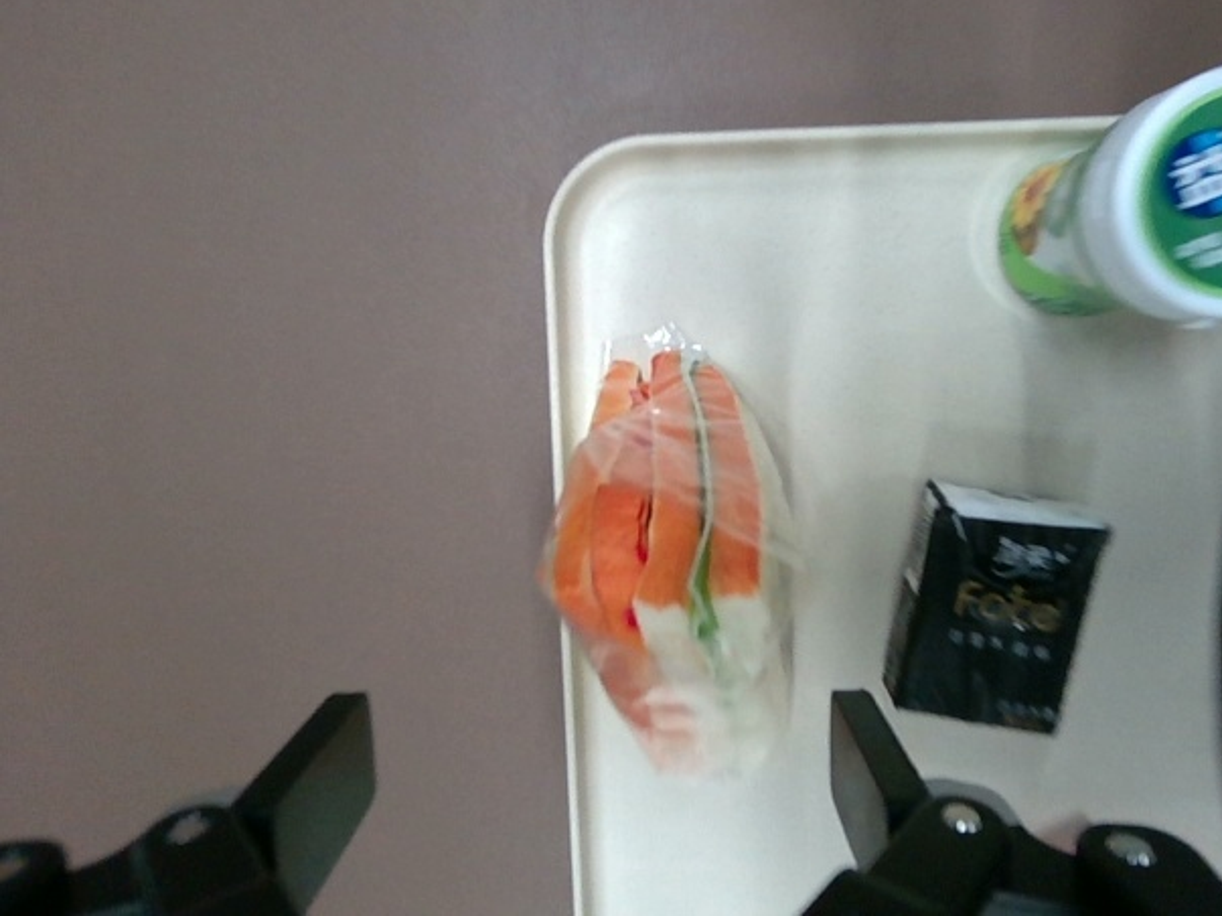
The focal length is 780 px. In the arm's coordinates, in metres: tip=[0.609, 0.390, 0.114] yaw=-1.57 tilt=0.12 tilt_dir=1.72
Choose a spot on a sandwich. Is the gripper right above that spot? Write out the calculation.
Sandwich: pixel (673, 562)
Where the gripper would land: (629, 643)
Gap right in the image ~ 0.010 m
Gap up in the image ~ 0.020 m
Image right, in the arm's axes = (cos(yaw), sin(yaw)) = (cos(-1.57), sin(-1.57)) = (0.001, -1.000)
Image up, in the arm's axes = (-sin(yaw), cos(yaw)) = (1.000, 0.001)
Move = gap right * image right + gap up * image up = 0.010 * (0.001, -1.000) + 0.020 * (1.000, 0.001) = (0.020, -0.010) m
Target = tip + move = (0.609, 0.390) + (0.020, -0.010) = (0.629, 0.380) m
Distance to move = sqrt(0.020**2 + (-0.010)**2) = 0.022 m
Lined up (within 0.02 m)? 0.022 >= 0.02, so no
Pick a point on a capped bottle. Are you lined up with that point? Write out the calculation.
Capped bottle: pixel (1156, 217)
Where the gripper would land: (629, 643)
Gap right in the image ~ 0.116 m
Gap up in the image ~ 0.094 m
Image right, in the arm's axes = (cos(yaw), sin(yaw)) = (cos(-1.57), sin(-1.57)) = (0.001, -1.000)
Image up, in the arm's axes = (-sin(yaw), cos(yaw)) = (1.000, 0.001)
Move = gap right * image right + gap up * image up = 0.116 * (0.001, -1.000) + 0.094 * (1.000, 0.001) = (0.094, -0.116) m
Target = tip + move = (0.609, 0.390) + (0.094, -0.116) = (0.703, 0.274) m
Distance to move = sqrt(0.094**2 + (-0.116)**2) = 0.149 m
Lined up (within 0.02 m)? 0.149 >= 0.02, so no
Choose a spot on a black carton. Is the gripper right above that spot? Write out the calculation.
Black carton: pixel (994, 604)
Where the gripper would land: (629, 643)
Gap right in the image ~ 0.102 m
Gap up in the image ~ -0.016 m (measured in the arm's xy plane; from this camera angle, the point appears above the landing spot)
Image right, in the arm's axes = (cos(yaw), sin(yaw)) = (cos(-1.57), sin(-1.57)) = (0.001, -1.000)
Image up, in the arm's axes = (-sin(yaw), cos(yaw)) = (1.000, 0.001)
Move = gap right * image right + gap up * image up = 0.102 * (0.001, -1.000) + (-0.016) * (1.000, 0.001) = (-0.016, -0.102) m
Target = tip + move = (0.609, 0.390) + (-0.016, -0.102) = (0.593, 0.288) m
Distance to move = sqrt((-0.016)**2 + (-0.102)**2) = 0.103 m
Lined up (within 0.02 m)? 0.103 >= 0.02, so no
